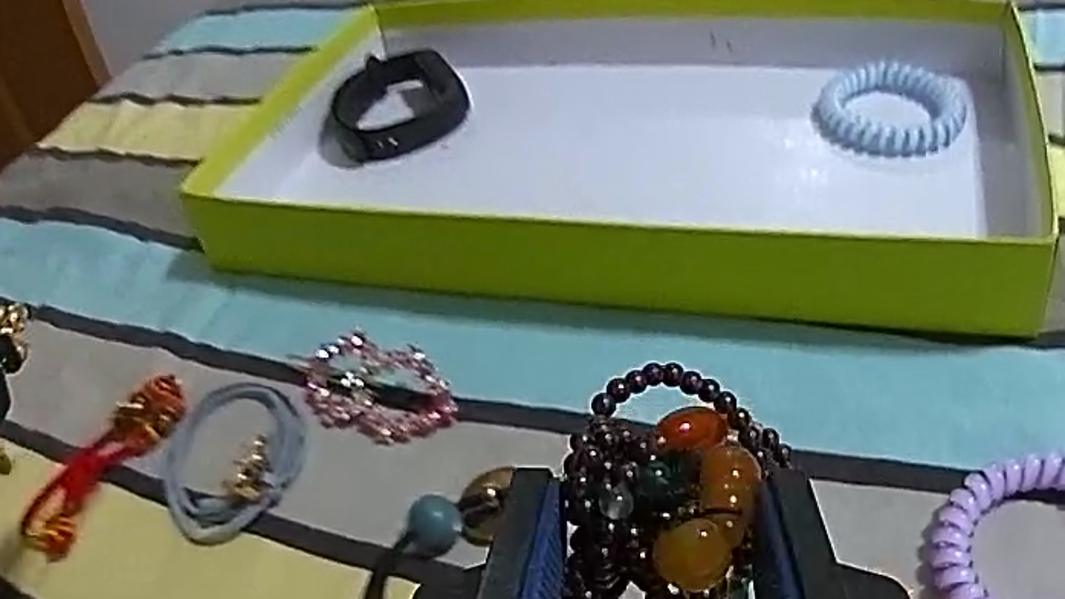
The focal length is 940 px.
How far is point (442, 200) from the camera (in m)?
0.327
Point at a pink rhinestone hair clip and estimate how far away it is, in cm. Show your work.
Position in the image: (373, 391)
Endpoints: (368, 437), (392, 348)
Apparent span = √((392 - 368)² + (437 - 348)²) = 92 px
Real span ≈ 2.5 cm
Depth = focal length · real span / apparent span = 940 · 2.5 / 92 = 25.5 cm
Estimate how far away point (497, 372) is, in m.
0.260
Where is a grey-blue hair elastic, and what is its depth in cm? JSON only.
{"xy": [239, 483], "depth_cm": 23.4}
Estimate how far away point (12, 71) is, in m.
0.973
